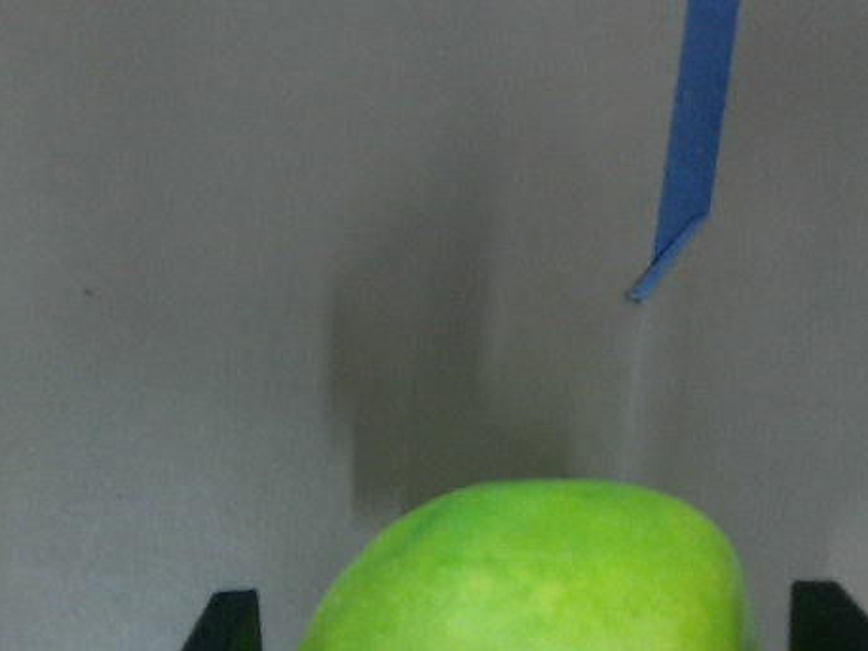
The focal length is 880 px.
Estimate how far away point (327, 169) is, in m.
0.172
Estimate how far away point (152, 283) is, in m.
0.174
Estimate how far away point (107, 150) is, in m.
0.173
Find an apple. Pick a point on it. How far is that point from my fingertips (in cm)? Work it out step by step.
Where the fingertips would meet: pixel (518, 606), depth ≈ 16.0 cm
Apple: pixel (546, 610), depth ≈ 13.0 cm
Forward = object depth - fingertip depth = 13.0 - 16.0 = -3.0 cm
Right of the fingertips ≈ 0.2 cm
Down from the fingertips ≈ -1.0 cm
Straight-line distance = √(forward² + right² + down²) = √((-3.0)² + 0.2² + (-1.0)²) = 3.2 cm
